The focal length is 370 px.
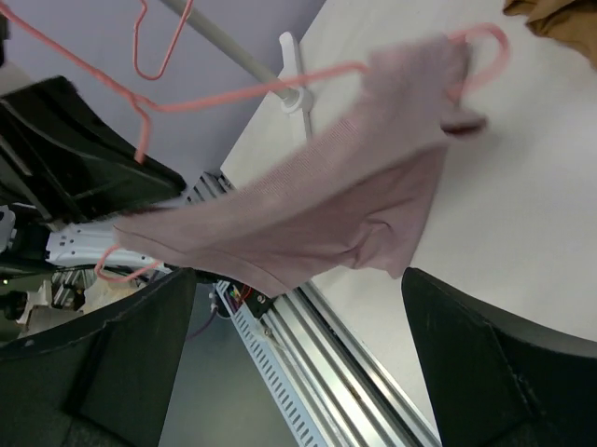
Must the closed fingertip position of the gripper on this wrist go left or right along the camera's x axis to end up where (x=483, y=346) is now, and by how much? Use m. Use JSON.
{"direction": "right", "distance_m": 0.044}

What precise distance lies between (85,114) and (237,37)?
21.83 inches

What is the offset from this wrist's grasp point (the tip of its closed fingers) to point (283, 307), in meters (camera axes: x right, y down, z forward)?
(-0.029, 0.109, 0.435)

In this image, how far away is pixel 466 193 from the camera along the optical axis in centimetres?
43.8

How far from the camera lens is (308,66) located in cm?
71.5

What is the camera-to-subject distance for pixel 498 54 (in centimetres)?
45.8

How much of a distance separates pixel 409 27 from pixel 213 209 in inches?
19.08

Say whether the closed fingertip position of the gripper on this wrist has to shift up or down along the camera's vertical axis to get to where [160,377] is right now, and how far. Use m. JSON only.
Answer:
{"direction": "down", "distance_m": 0.028}

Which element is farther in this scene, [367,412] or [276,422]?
[276,422]

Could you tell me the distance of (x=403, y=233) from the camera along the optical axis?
0.461 metres

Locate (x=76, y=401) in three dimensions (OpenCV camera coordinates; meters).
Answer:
(-0.045, 0.035, 0.071)

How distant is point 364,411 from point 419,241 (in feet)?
0.726

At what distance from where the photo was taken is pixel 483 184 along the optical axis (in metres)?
0.427

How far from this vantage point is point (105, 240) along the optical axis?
1.800ft

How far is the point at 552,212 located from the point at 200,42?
657 millimetres

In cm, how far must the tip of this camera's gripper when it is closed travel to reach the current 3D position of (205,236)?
15.2

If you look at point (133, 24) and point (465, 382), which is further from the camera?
point (133, 24)

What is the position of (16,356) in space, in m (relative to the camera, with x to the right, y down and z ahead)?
(-0.049, 0.022, 0.062)

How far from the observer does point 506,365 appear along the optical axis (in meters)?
0.075

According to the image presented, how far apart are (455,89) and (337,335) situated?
1.208 feet

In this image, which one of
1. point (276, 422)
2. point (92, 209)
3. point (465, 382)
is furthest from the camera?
point (276, 422)

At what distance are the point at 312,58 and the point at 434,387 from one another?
27.99 inches

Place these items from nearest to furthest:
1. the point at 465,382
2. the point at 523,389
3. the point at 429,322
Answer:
the point at 523,389, the point at 465,382, the point at 429,322

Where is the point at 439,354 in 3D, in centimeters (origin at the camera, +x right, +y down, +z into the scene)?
(4.2, 3.9, 11.1)

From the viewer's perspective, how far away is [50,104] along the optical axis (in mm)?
255

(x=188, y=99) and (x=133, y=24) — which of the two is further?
(x=188, y=99)

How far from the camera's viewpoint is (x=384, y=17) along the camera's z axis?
2.008 feet
